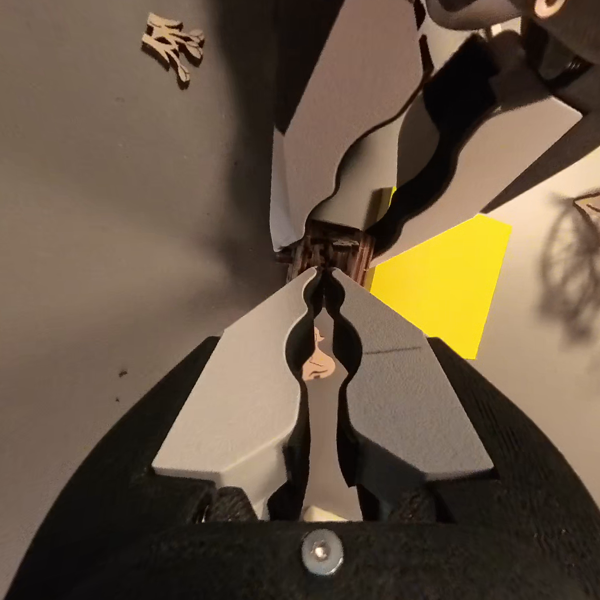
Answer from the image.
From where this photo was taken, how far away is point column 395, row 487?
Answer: Approximately 0.067 meters.
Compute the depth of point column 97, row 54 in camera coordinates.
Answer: Approximately 0.133 meters.
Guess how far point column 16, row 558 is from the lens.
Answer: Approximately 0.158 meters.
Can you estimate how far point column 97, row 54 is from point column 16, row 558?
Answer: Approximately 0.200 meters.
